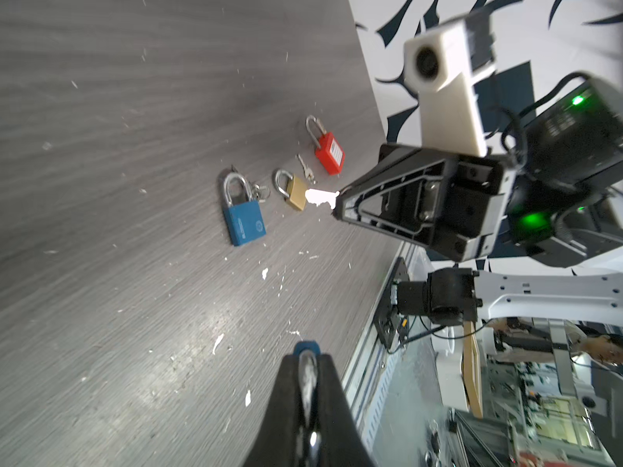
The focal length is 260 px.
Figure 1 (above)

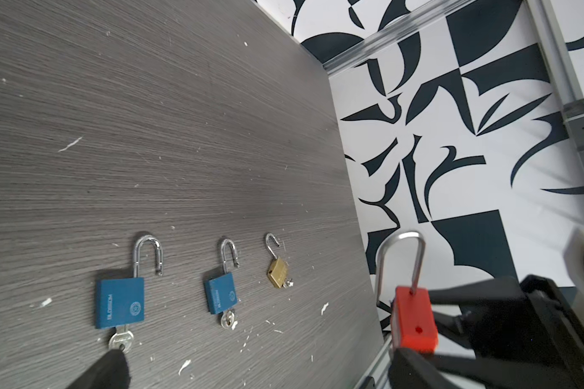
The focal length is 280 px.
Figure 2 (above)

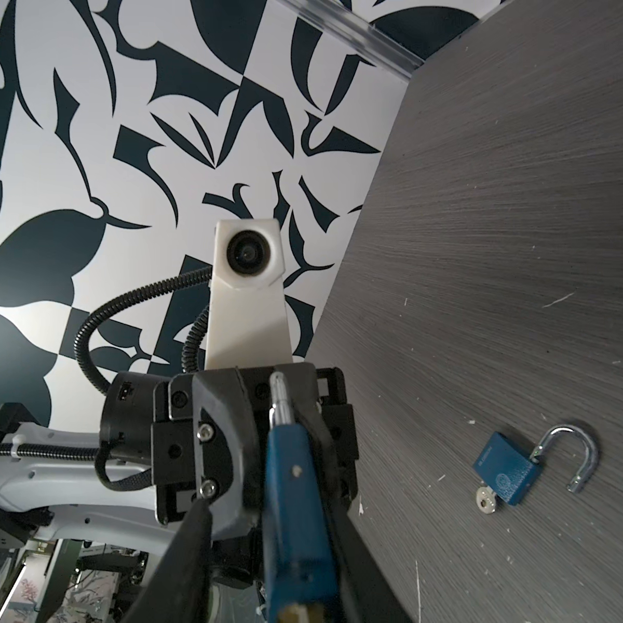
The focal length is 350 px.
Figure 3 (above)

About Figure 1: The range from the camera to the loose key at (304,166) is 0.353 meters.
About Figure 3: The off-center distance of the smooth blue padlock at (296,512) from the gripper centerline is 0.008 meters right.
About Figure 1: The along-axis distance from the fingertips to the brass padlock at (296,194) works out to 0.238 meters.
